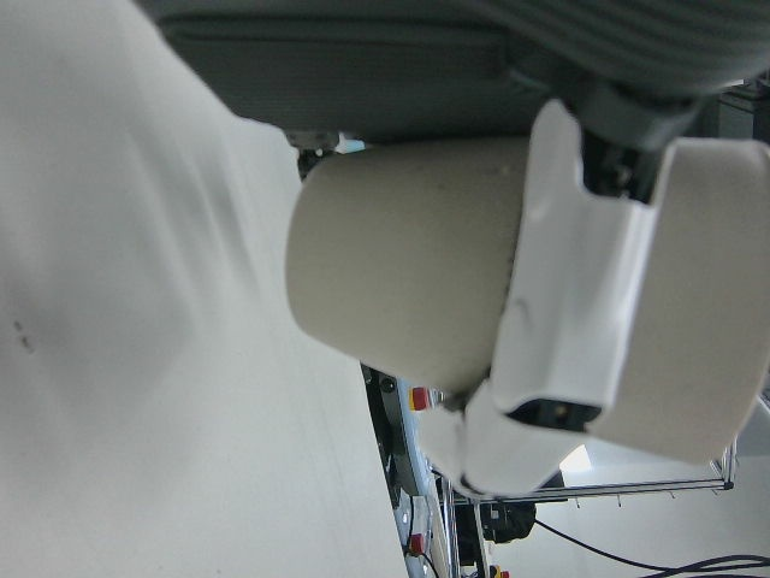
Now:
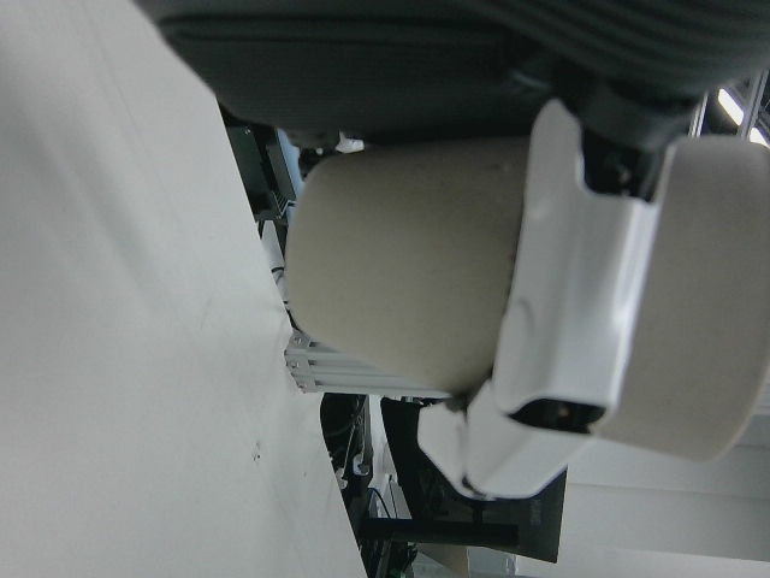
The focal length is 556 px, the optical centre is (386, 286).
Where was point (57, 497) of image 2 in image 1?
out of view
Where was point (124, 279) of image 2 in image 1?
out of view
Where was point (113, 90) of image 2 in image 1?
[342, 494]
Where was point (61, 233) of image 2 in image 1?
out of view
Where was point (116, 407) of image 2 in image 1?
out of view
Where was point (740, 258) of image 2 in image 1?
moved
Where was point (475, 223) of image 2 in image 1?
moved
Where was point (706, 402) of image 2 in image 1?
moved
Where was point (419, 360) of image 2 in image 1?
moved
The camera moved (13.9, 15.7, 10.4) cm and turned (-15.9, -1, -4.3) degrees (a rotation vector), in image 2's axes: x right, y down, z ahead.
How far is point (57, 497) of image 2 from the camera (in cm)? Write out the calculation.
In image 1: out of view, so can't triangulate
Depth by eye ≈ 30.9 cm
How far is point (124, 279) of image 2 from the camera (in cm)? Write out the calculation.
In image 1: out of view, so can't triangulate
Depth by eye ≈ 36.2 cm
